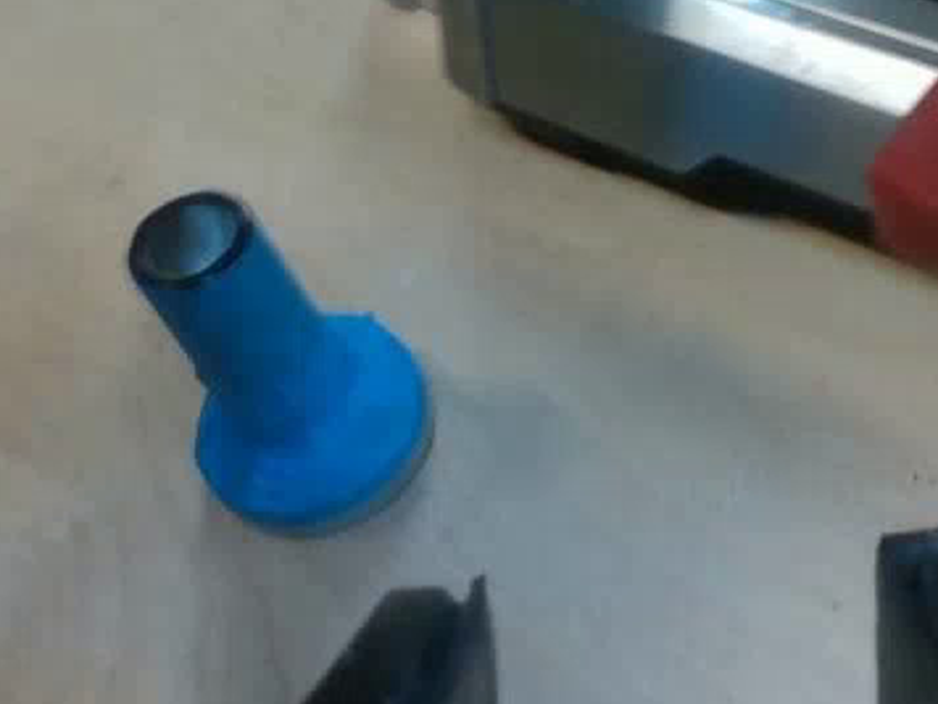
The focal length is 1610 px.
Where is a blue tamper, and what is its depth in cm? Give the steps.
Location: (293, 383)
Edges: (233, 199), (347, 520)
Size in pixels = √((347 - 233)² + (520 - 199)²) = 341 px
Real size ≈ 7.2 cm
Distance = focal length × real size / size in pixels = 1610 × 7.2 / 341 = 34.0 cm
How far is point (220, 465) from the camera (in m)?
0.337
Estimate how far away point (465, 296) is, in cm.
37.3
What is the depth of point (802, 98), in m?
0.320
